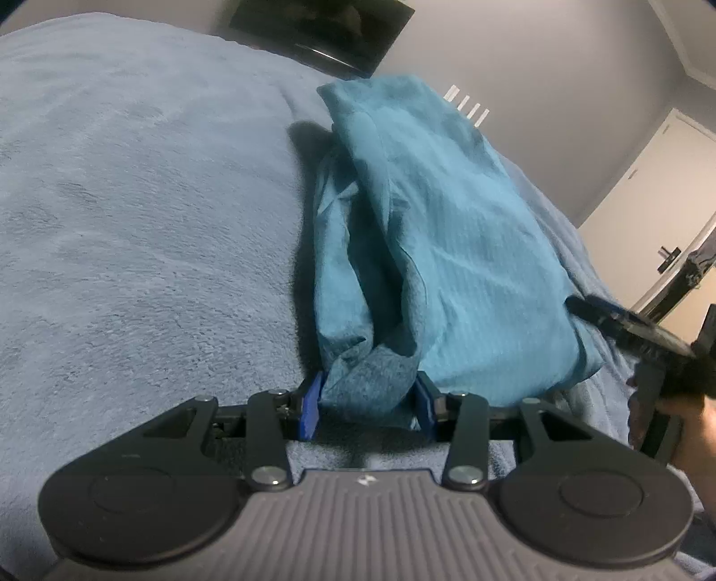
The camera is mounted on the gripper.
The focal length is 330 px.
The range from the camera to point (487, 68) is 1542 millimetres.
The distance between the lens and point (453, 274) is 229 millimetres.
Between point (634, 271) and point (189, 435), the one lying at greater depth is point (634, 271).
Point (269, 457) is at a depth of 68 millimetres.
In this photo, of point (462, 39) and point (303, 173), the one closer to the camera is point (303, 173).
